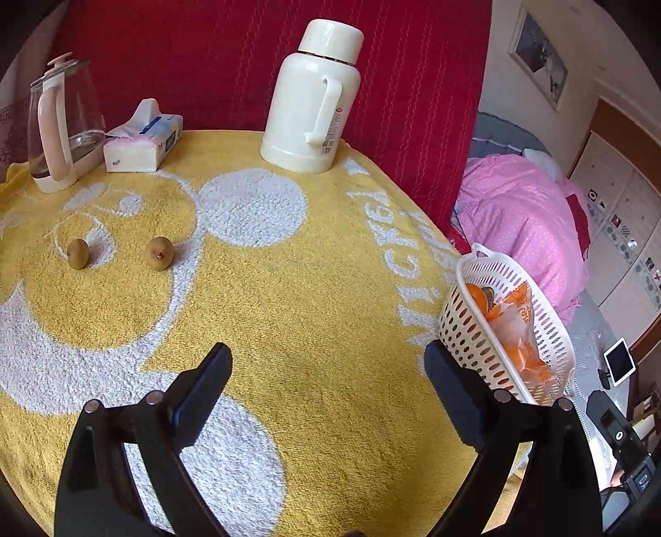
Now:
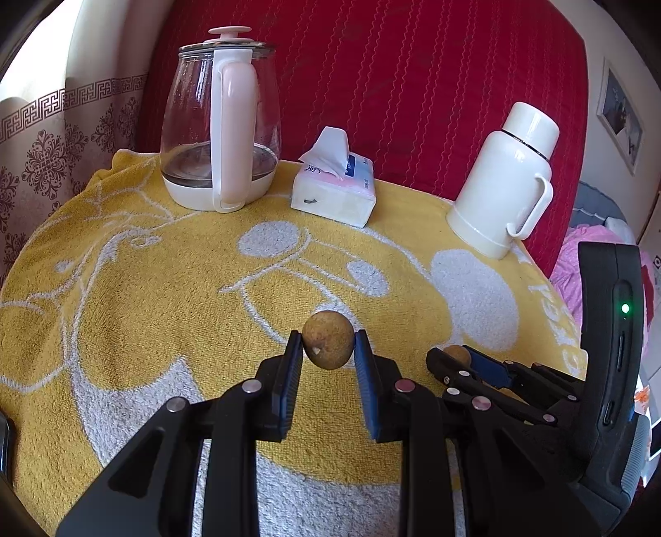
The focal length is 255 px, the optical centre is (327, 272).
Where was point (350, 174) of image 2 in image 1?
[143, 132]
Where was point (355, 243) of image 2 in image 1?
[140, 184]
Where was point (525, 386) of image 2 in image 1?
moved
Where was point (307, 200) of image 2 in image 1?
[114, 162]
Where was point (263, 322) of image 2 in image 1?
[59, 248]
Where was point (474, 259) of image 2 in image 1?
[268, 174]
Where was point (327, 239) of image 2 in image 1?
[119, 186]
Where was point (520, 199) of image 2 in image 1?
[310, 106]
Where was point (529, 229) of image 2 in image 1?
[322, 131]
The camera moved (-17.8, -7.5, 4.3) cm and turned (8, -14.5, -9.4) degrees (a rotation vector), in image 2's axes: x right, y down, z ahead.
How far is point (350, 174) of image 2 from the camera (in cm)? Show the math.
In image 1: (143, 132)
Lens distortion: too large to triangulate
Depth by eye: about 28.2 cm
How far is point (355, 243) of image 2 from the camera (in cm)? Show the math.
In image 1: (140, 184)
Lens distortion: too large to triangulate
Depth by eye: about 26.3 cm
